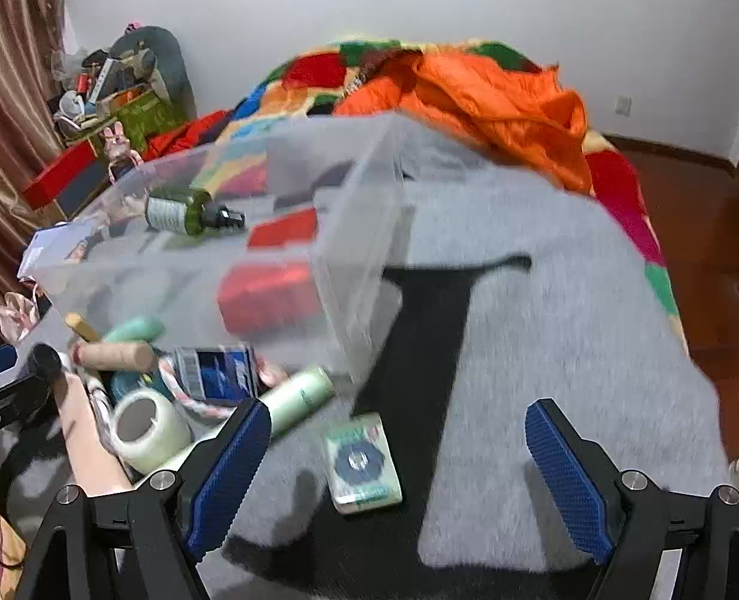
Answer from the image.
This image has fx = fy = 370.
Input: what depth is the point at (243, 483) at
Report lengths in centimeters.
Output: roughly 8.6 cm
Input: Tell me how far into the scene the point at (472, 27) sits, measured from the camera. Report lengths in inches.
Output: roughly 49.8 in
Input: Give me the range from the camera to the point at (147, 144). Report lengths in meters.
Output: roughly 1.164 m
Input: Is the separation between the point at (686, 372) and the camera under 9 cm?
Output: nope
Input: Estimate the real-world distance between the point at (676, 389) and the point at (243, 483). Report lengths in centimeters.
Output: roughly 19.4 cm
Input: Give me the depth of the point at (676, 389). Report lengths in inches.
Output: roughly 5.3 in
